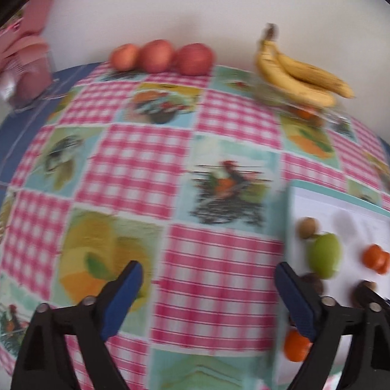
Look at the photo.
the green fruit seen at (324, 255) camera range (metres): 0.14
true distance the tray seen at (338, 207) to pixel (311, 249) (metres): 0.10
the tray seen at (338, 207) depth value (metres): 0.20
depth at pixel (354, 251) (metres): 0.17
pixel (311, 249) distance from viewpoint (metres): 0.15
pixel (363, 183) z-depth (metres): 0.22
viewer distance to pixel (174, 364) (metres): 0.12
